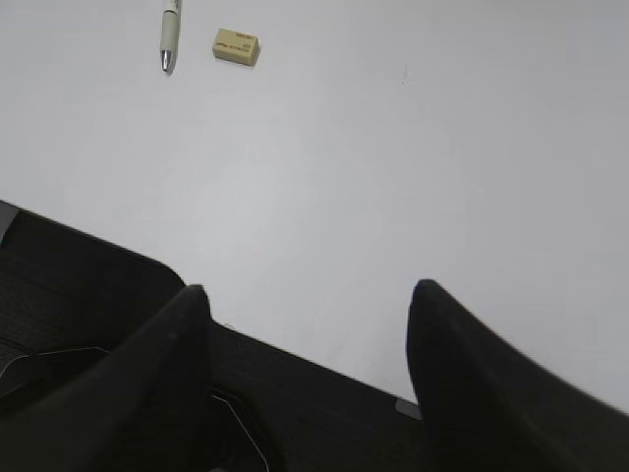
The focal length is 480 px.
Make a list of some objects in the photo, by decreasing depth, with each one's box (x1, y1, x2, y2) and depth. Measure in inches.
white pen: [160, 0, 181, 73], 15.3 in
beige eraser: [212, 29, 259, 66], 15.1 in

